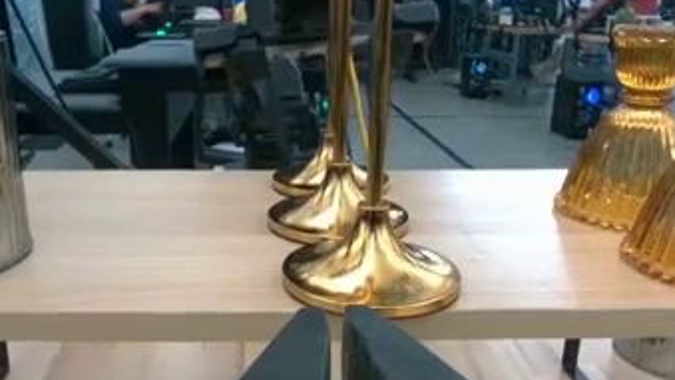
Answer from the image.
Between point (132, 191) and point (488, 124), the one that lies farther from the camera is point (488, 124).
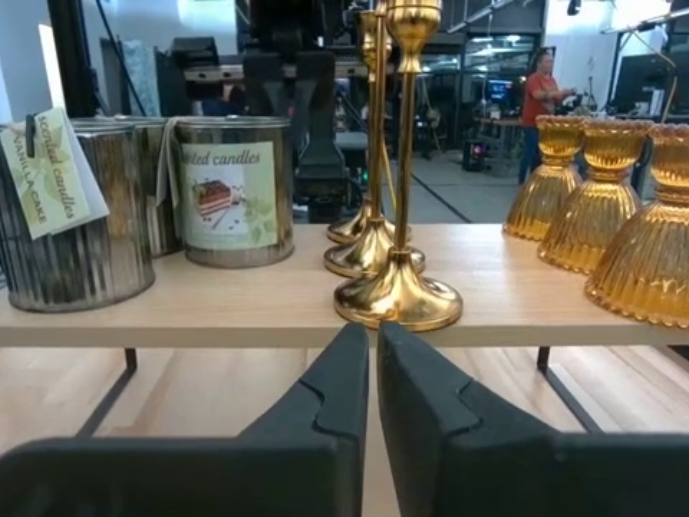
Between point (672, 91) and point (312, 86), the one that lies farther from the camera is point (672, 91).
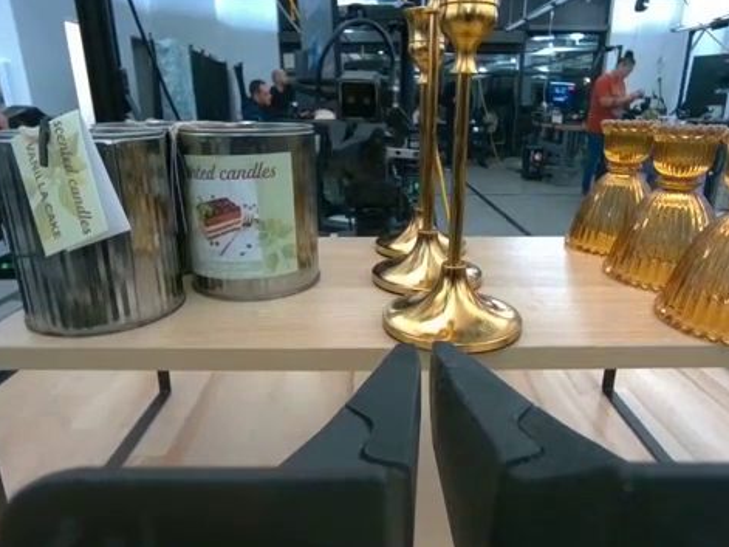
Between point (723, 101) and point (19, 513), the one that lies farther from the camera is point (723, 101).
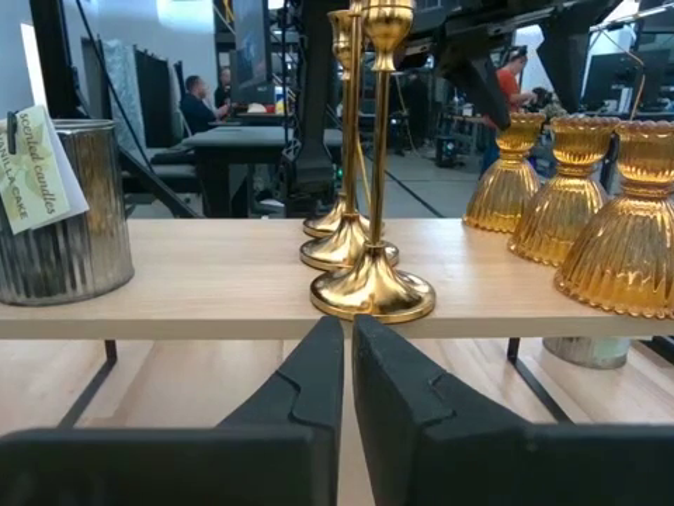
Between point (122, 470) and point (48, 155), the one that lies farther from the camera is point (48, 155).
